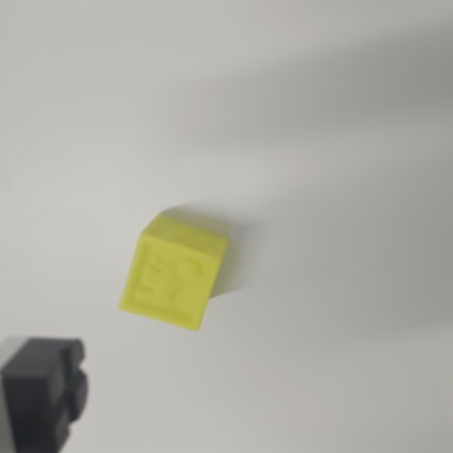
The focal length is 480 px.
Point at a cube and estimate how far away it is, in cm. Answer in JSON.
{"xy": [178, 257], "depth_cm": 30.7}
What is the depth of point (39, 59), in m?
0.321
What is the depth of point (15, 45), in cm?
31.9
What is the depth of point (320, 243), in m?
0.357
